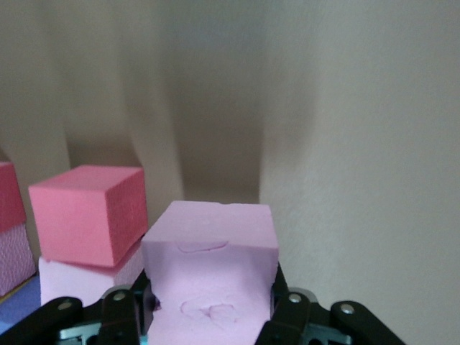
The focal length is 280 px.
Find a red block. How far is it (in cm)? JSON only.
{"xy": [11, 208], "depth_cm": 26.3}
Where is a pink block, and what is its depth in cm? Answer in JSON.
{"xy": [90, 210], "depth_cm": 19.1}
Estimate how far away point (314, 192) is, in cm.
22.6
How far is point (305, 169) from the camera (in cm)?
22.1
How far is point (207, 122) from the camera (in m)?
0.223
